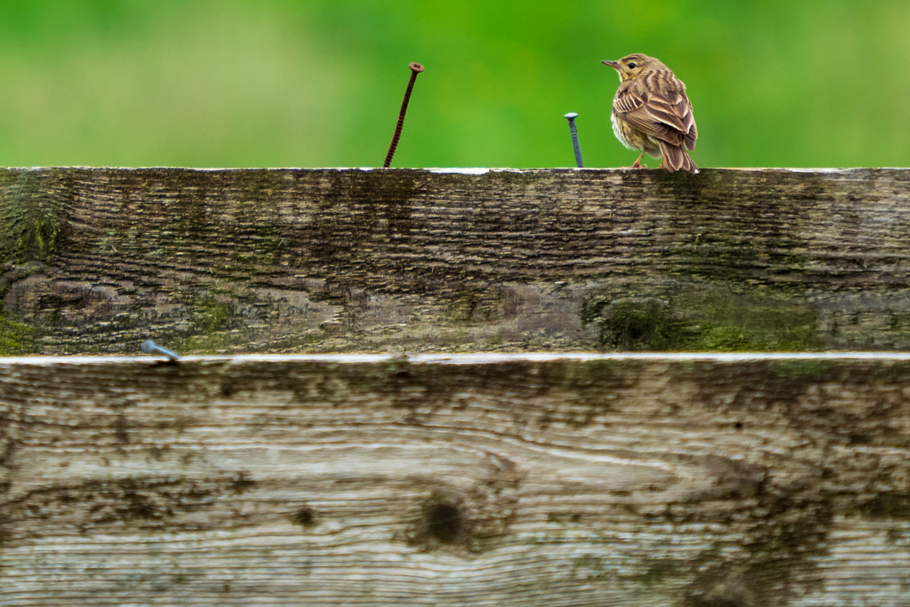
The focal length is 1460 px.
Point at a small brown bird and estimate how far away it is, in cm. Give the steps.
Position in the image: (653, 112)
Opposite edges: (628, 55), (689, 172)
Apparent size = √((689 - 628)² + (172 - 55)²) = 132 px
True size ≈ 12.5 cm
Distance = focal length · true size / apparent size = 1460 · 12.5 / 132 = 138.3 cm
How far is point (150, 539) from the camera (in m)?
0.738
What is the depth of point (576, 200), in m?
0.877
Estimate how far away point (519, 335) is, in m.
0.868
